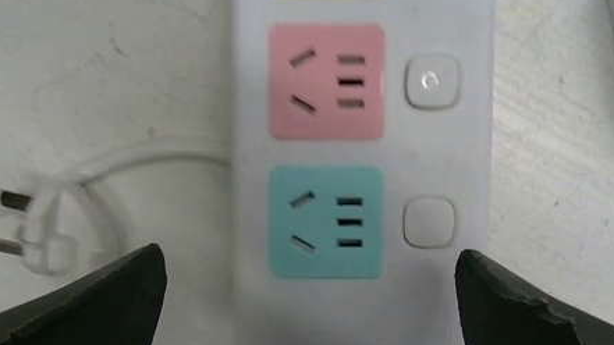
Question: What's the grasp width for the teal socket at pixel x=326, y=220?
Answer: Approximately 0.035 m.

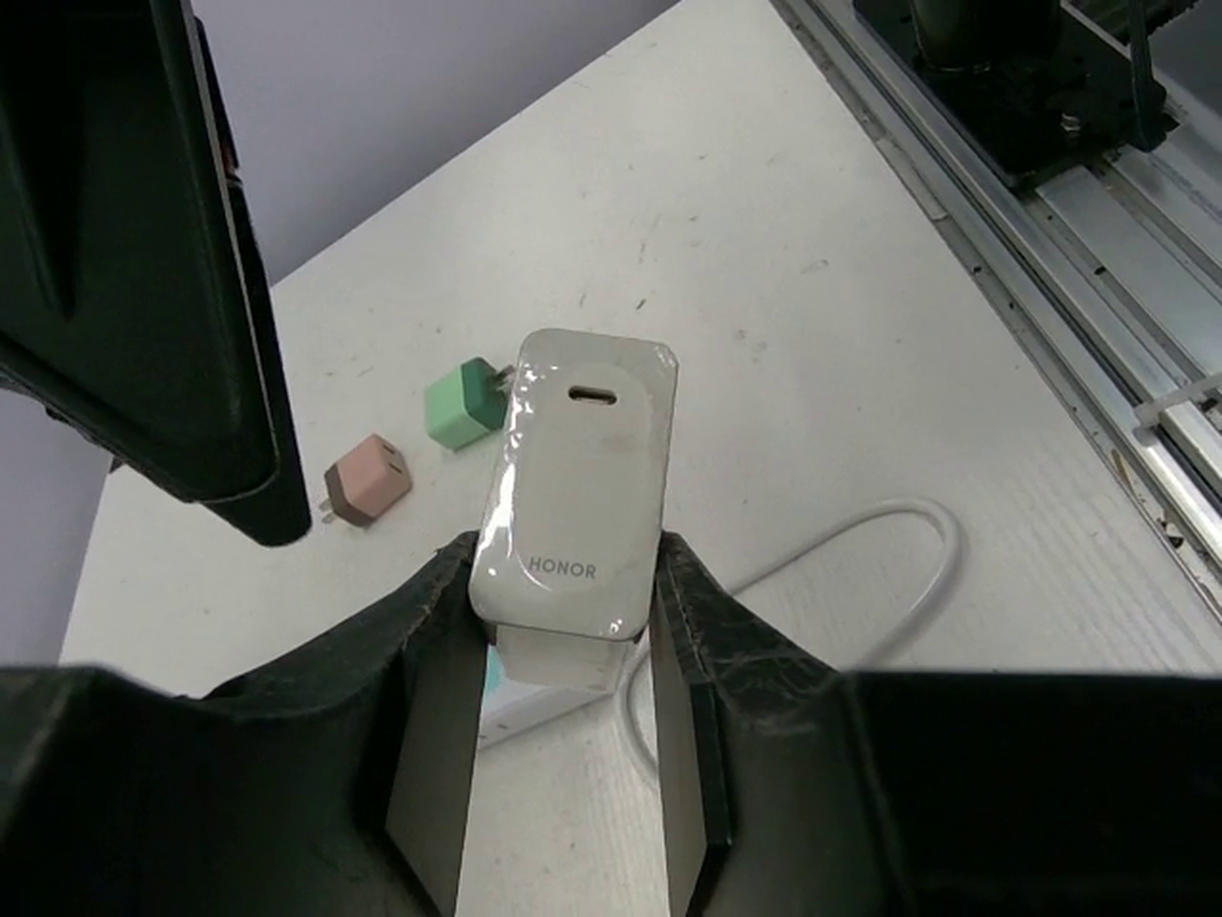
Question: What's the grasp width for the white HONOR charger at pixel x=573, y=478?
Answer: Approximately 0.028 m.

